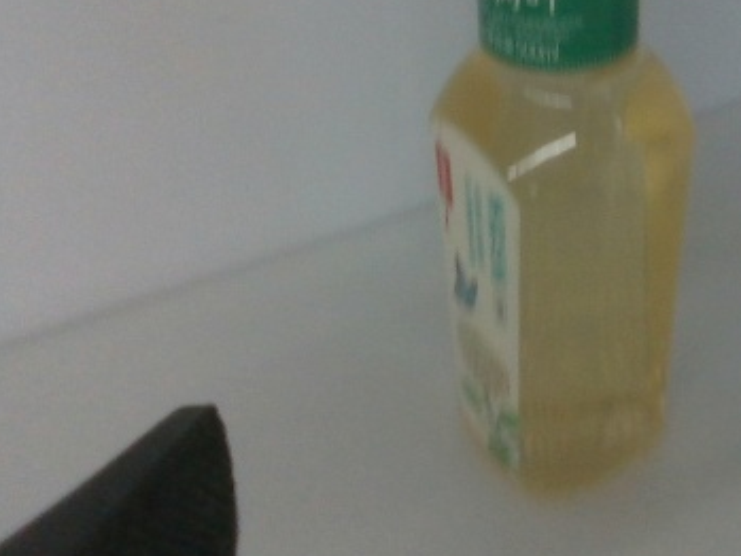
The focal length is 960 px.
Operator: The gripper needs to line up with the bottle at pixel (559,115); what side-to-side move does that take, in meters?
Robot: right 0.011 m
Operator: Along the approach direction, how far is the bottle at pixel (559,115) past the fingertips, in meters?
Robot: ~0.132 m
